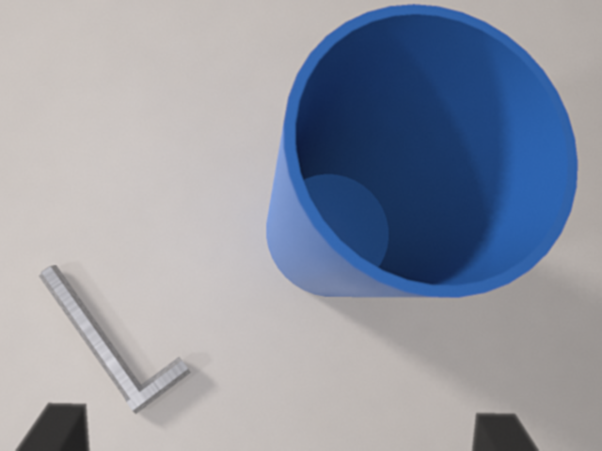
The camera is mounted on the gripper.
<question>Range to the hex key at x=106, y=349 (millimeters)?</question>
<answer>233 millimeters</answer>
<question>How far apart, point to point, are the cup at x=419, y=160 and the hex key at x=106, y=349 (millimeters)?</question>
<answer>137 millimeters</answer>
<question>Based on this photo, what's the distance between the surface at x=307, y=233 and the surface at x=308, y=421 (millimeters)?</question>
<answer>116 millimeters</answer>
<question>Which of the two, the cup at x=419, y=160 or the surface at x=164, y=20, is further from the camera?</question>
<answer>the surface at x=164, y=20</answer>
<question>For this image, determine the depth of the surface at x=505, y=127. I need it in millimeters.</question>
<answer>190 millimeters</answer>
